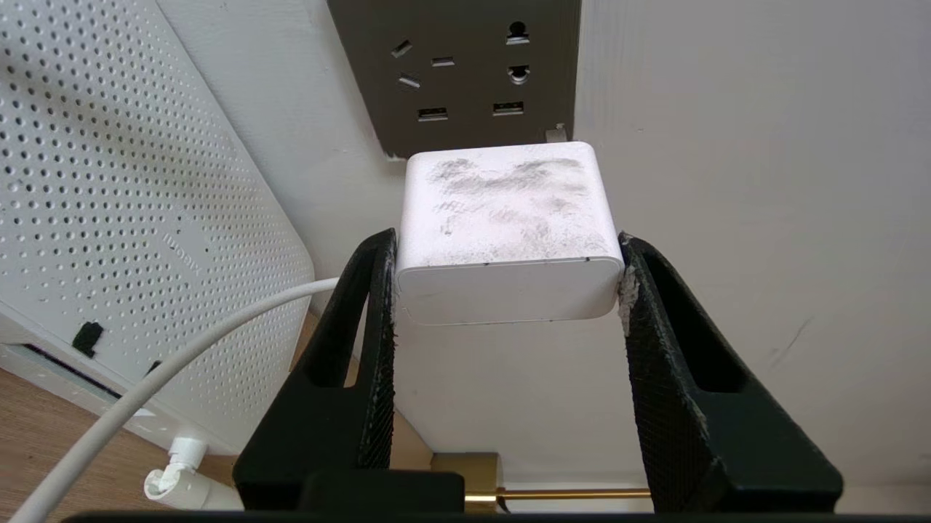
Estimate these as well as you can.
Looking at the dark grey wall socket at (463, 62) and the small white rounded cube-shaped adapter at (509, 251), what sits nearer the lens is the small white rounded cube-shaped adapter.
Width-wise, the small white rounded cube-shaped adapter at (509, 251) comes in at 56 millimetres.
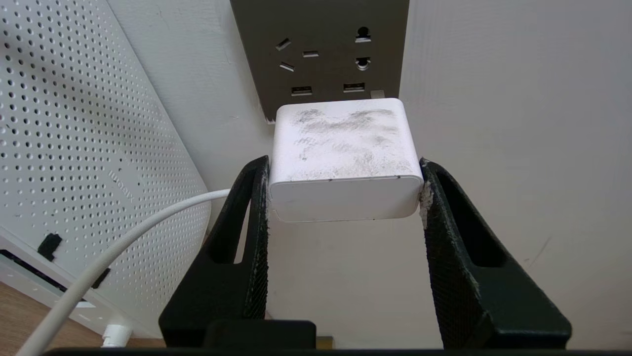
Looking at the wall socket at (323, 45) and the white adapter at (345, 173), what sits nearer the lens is the white adapter.
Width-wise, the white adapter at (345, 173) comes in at 54 millimetres.
